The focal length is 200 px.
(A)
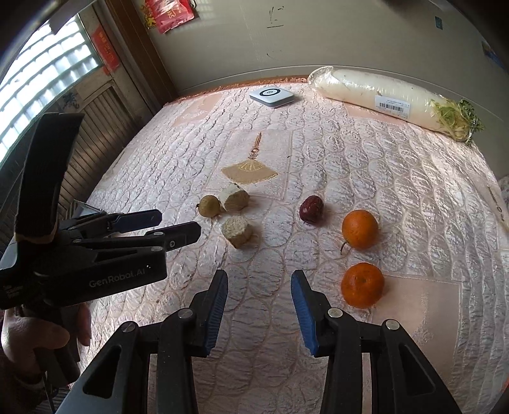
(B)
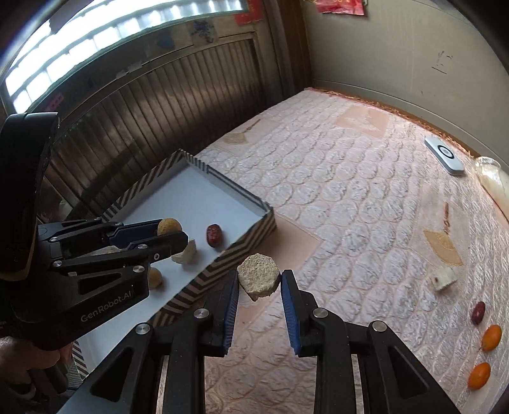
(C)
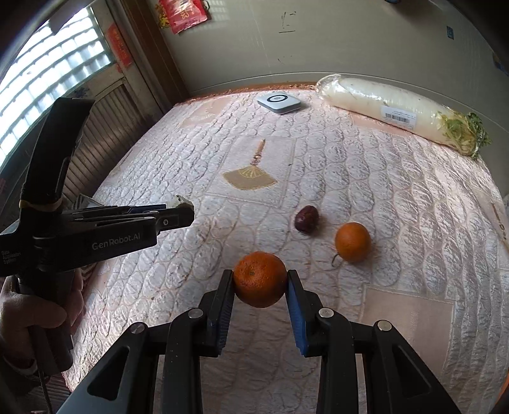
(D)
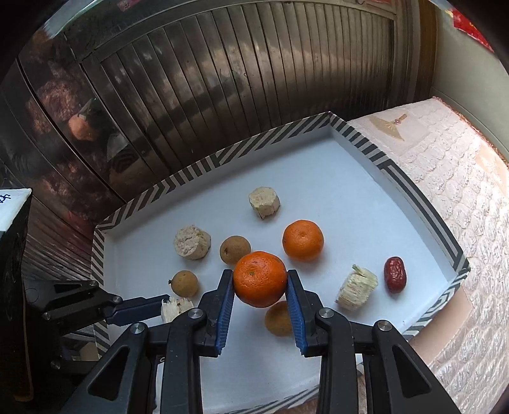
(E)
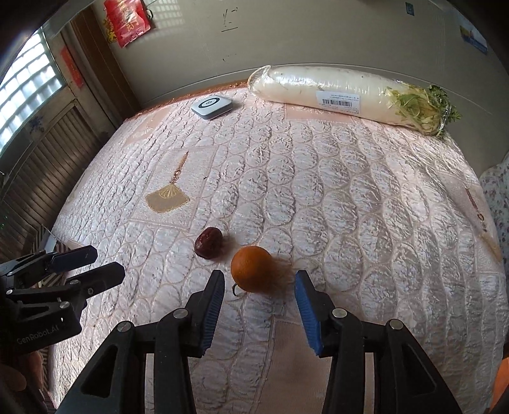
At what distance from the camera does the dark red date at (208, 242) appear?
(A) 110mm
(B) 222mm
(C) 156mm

C

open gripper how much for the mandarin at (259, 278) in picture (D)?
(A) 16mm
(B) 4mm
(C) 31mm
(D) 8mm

C

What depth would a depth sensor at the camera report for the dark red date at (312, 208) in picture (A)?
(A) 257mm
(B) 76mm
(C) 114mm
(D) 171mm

D

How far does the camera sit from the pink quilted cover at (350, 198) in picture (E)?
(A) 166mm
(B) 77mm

A

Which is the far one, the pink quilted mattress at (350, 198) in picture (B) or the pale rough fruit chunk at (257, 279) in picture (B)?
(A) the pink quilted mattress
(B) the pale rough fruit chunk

A

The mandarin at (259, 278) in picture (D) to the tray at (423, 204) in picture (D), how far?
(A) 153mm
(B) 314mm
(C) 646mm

A

